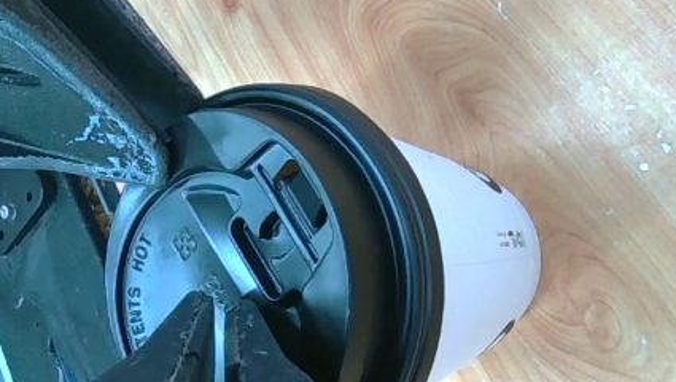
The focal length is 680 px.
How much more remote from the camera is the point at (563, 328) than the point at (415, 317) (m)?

about 0.092 m

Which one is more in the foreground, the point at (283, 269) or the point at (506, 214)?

the point at (283, 269)

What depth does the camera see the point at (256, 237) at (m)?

about 0.142 m

